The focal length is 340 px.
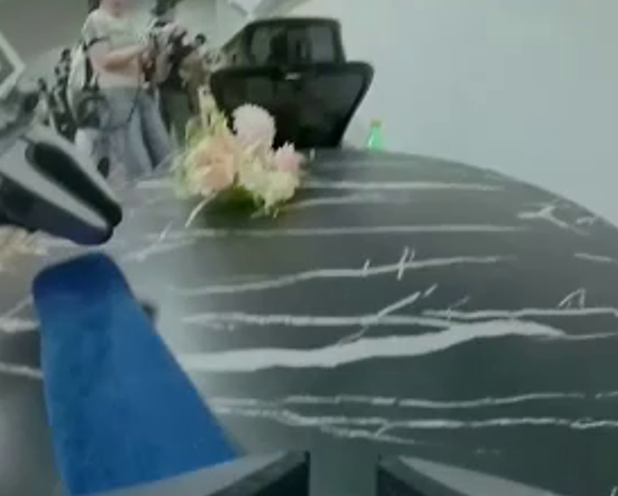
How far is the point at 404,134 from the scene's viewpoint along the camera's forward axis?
1313 mm

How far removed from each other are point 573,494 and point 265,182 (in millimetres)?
404

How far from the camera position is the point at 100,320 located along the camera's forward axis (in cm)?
23.6

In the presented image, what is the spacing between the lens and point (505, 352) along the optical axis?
19.4cm

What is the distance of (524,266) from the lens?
28.1cm

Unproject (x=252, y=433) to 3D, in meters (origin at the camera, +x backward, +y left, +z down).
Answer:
(-0.162, 0.031, 0.096)

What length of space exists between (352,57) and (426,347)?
175.1 centimetres

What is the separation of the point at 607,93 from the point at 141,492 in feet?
2.935

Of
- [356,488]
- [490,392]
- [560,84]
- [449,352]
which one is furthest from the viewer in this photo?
[560,84]

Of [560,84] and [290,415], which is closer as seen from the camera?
[290,415]

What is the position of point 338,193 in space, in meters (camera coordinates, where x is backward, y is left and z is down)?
(-0.461, -0.039, -0.074)

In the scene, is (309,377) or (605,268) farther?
(605,268)

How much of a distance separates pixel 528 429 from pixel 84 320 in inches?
12.08

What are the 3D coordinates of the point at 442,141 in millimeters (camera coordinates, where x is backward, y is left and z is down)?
(-1094, -446, -372)

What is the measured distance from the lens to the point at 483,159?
0.927m

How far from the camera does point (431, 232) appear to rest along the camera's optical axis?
0.350 m

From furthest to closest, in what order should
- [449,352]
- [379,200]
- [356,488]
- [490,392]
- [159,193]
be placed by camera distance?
1. [159,193]
2. [379,200]
3. [449,352]
4. [490,392]
5. [356,488]

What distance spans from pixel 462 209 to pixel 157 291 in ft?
1.162

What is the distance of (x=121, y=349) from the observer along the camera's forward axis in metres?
0.208

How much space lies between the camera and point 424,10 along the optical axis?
1049mm

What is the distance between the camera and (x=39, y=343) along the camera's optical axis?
0.759 feet

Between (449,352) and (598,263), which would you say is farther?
(598,263)

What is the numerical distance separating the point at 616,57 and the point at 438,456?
83.0 centimetres
